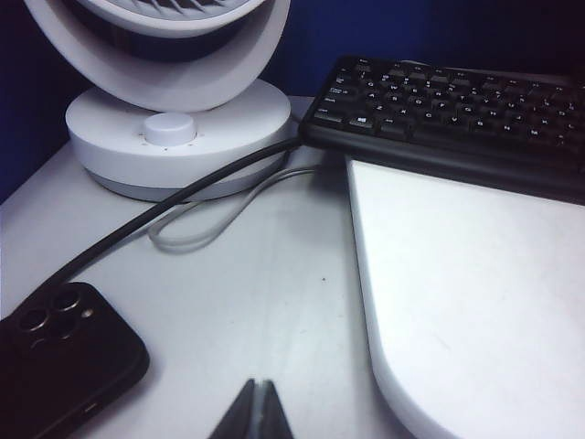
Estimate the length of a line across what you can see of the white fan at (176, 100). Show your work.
Real size ≈ 20.0 cm
Endpoints: (74, 100), (288, 100)
Apparent size = 288 − 74 = 214 px
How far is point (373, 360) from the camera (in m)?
0.183
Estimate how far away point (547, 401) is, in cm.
16.0
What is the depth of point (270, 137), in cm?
35.9
